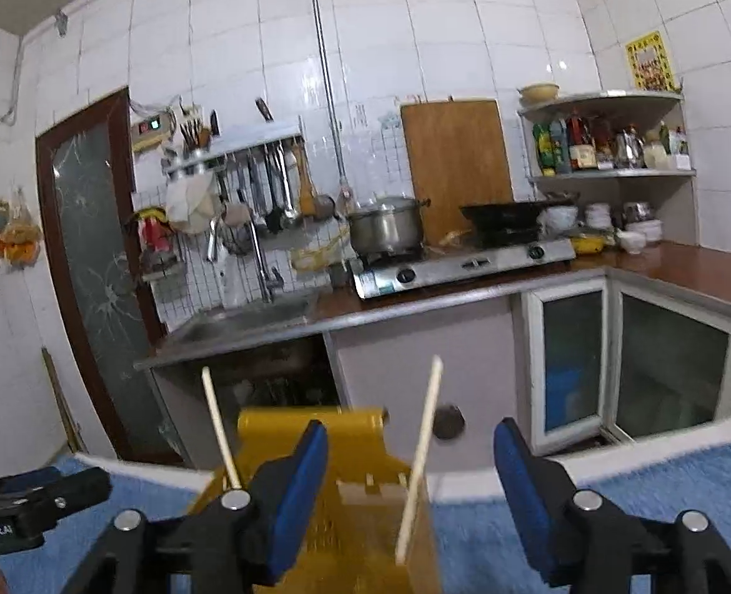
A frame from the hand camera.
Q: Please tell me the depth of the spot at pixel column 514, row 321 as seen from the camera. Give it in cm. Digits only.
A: 112.9
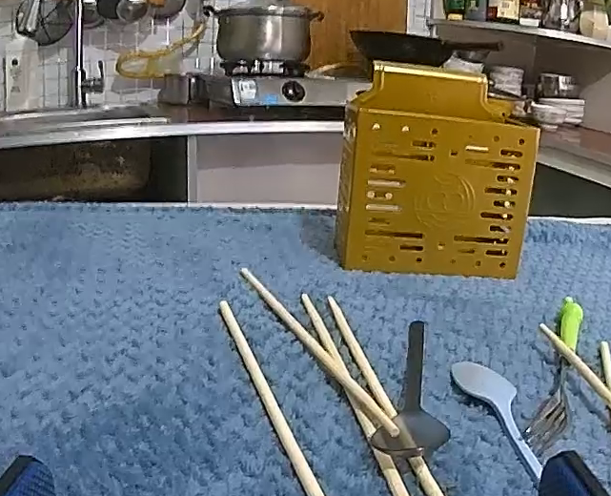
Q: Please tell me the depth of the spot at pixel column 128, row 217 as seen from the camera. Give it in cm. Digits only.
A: 56.9
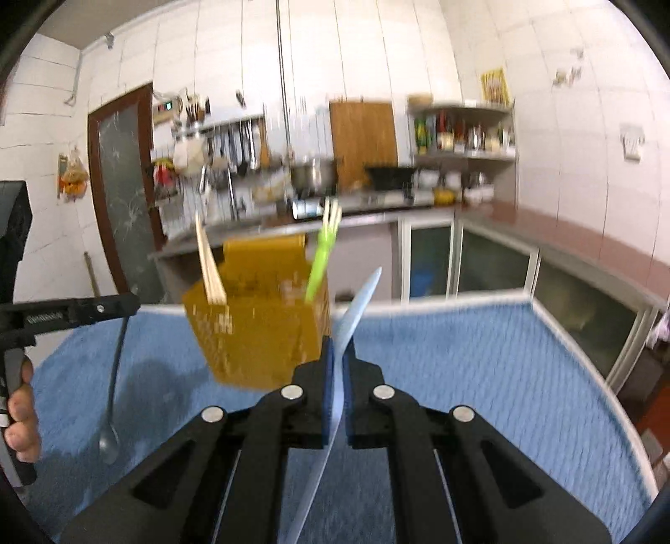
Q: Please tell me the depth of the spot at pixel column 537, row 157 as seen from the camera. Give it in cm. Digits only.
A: 103.6
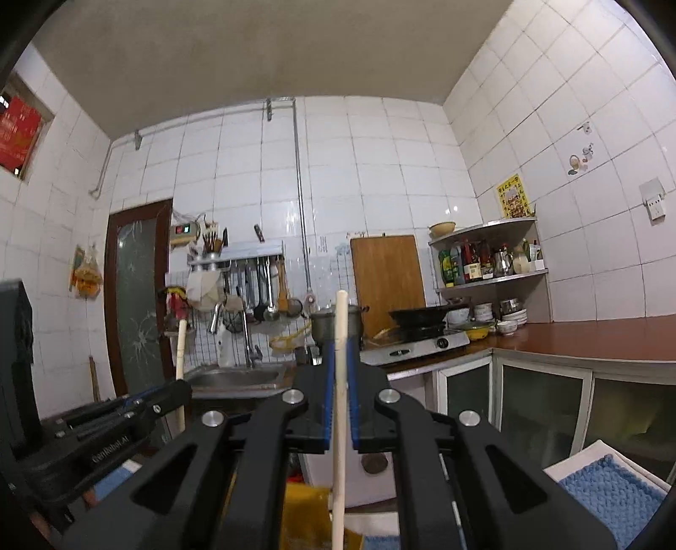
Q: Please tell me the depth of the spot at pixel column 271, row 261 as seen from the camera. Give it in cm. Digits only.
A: 147.6
